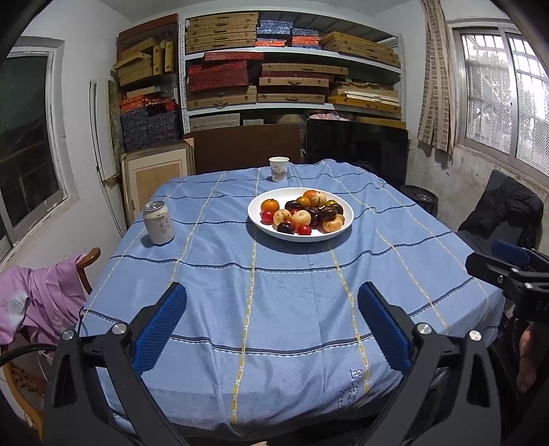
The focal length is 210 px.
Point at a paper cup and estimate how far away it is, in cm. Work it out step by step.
Location: (279, 163)
Opposite edges: (279, 156), (279, 181)
Size in the image = 181 - 156 = 25 px
Real size ≈ 9.3 cm
Distance = focal length · real size / size in the image = 210 · 9.3 / 25 = 78.1 cm
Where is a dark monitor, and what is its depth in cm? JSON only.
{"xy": [374, 148], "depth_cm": 154.7}
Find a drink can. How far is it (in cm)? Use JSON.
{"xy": [157, 219], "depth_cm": 41.7}
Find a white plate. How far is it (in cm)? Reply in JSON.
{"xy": [290, 192], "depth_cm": 61.0}
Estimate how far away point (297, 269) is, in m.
0.376
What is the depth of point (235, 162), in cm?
155.1
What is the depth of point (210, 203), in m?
0.624
